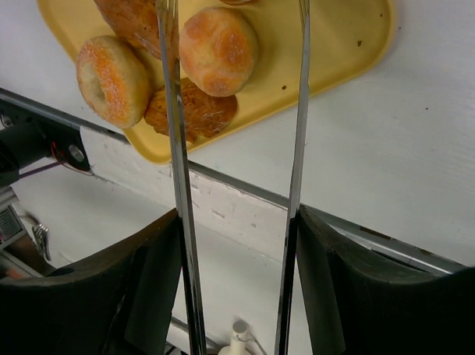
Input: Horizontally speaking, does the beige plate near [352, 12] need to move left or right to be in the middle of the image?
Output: Left.
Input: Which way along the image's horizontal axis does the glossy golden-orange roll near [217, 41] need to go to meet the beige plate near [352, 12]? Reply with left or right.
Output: Right.
